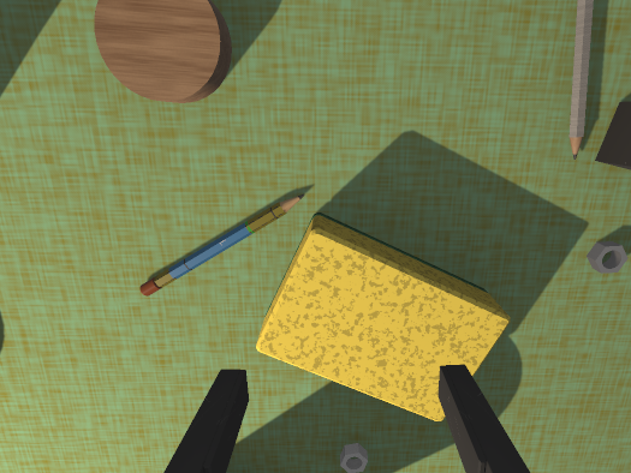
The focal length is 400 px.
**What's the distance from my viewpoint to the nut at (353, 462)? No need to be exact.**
approximately 26 centimeters

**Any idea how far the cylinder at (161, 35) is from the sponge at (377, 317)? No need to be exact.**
approximately 16 centimeters

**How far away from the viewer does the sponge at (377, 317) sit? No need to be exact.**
approximately 20 centimeters

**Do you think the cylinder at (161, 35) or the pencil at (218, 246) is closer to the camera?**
the cylinder

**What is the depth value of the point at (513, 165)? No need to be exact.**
approximately 21 centimeters

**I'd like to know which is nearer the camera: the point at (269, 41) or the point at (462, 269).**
the point at (269, 41)

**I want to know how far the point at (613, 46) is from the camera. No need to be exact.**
approximately 19 centimeters

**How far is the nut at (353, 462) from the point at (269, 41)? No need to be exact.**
approximately 26 centimeters

